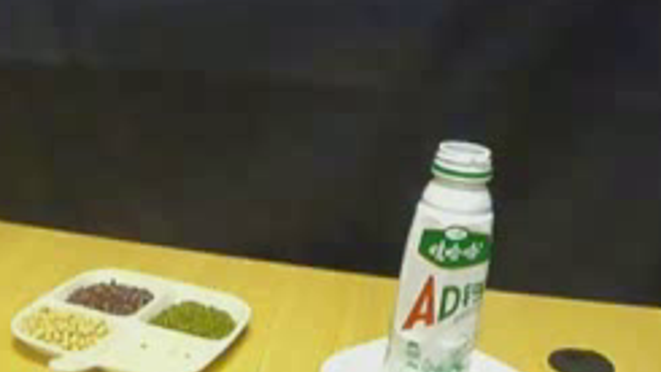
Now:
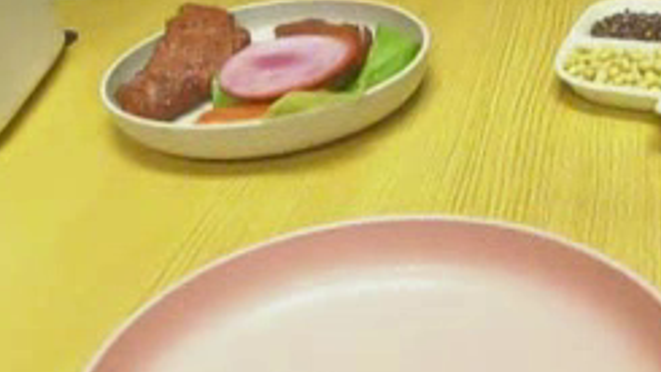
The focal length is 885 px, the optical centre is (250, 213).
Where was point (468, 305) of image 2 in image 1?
out of view
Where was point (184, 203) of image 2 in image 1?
out of view
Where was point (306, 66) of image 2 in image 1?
out of view
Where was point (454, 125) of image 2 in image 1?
out of view
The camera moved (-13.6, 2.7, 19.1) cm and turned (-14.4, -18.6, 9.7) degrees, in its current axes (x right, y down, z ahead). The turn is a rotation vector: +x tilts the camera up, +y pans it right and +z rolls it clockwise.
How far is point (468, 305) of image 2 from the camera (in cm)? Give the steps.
Same point in image 1: out of view, so can't triangulate
Depth ≈ 33.0 cm
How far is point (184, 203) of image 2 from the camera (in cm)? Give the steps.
Same point in image 1: out of view, so can't triangulate
Depth ≈ 46.8 cm
